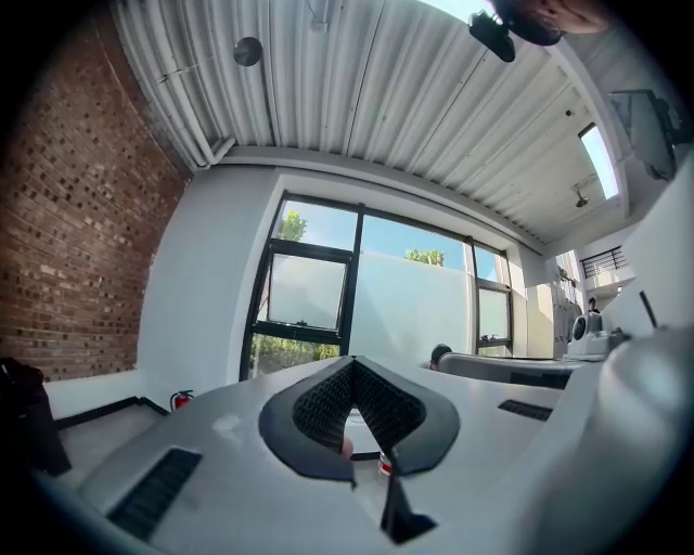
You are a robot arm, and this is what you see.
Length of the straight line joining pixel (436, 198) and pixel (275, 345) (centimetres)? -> 241.9 cm
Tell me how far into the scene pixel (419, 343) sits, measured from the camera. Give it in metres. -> 1.664 m
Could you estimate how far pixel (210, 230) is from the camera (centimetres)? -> 119.7 cm
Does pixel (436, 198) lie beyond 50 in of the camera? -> Yes
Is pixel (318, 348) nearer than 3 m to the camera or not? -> Yes
